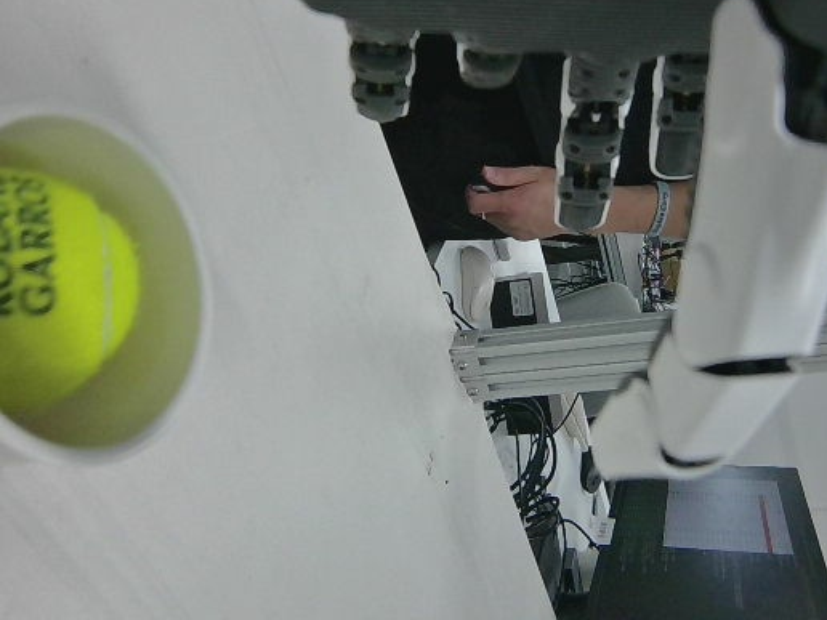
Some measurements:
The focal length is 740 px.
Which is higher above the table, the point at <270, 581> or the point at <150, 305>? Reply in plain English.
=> Of the point at <270, 581> and the point at <150, 305>, the point at <150, 305> is higher.
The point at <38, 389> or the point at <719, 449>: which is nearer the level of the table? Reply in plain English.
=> Of the point at <38, 389> and the point at <719, 449>, the point at <38, 389> is lower.
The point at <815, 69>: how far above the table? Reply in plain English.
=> Measured up from the table, the point at <815, 69> is at 10.2 inches.
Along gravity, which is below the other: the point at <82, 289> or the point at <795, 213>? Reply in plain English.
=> The one that's lower is the point at <82, 289>.
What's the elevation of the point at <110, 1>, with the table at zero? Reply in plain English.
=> Measured up from the table, the point at <110, 1> is at 0.0 inches.
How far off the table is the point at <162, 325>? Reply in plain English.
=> Measured up from the table, the point at <162, 325> is at 3.0 inches.
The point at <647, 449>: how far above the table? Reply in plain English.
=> Measured up from the table, the point at <647, 449> is at 9.1 inches.
